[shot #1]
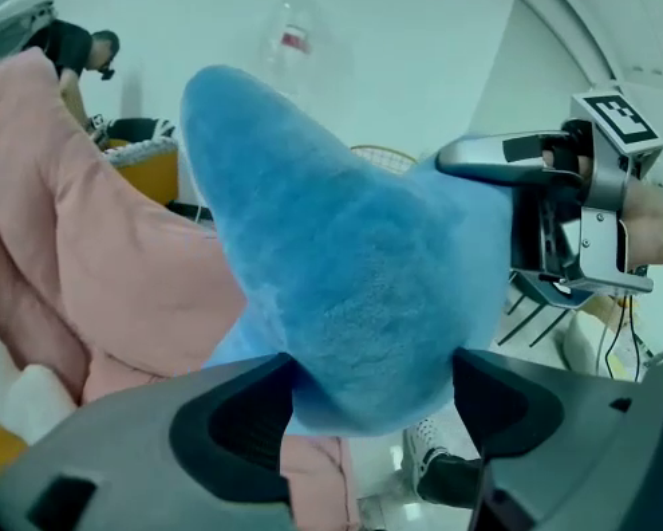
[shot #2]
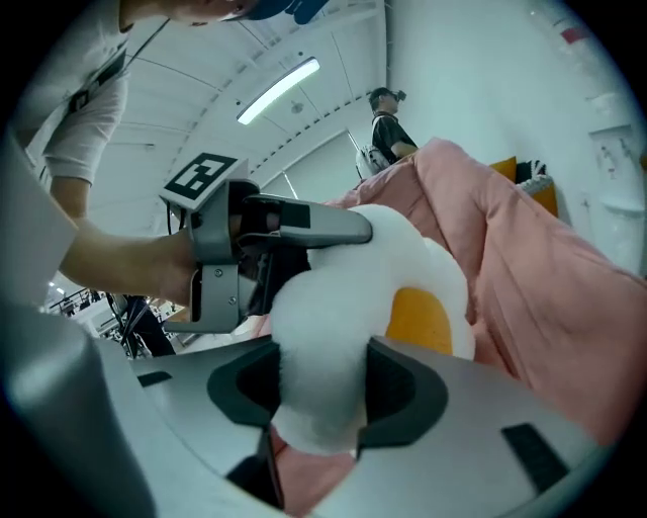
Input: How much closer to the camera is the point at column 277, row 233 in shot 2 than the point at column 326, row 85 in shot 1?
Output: 814 millimetres.
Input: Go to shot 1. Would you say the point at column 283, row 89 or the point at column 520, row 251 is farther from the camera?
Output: The point at column 283, row 89.
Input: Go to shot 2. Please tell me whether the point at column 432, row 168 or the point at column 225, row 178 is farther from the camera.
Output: The point at column 432, row 168.
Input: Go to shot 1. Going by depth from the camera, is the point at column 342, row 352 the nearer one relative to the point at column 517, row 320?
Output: Yes.
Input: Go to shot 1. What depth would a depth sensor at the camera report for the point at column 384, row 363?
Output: 74 millimetres.
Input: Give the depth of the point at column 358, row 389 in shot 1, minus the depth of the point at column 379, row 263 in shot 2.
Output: -26 millimetres.
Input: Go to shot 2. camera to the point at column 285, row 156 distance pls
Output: 3110 millimetres.
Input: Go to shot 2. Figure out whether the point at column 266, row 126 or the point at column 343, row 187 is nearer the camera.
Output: The point at column 266, row 126.
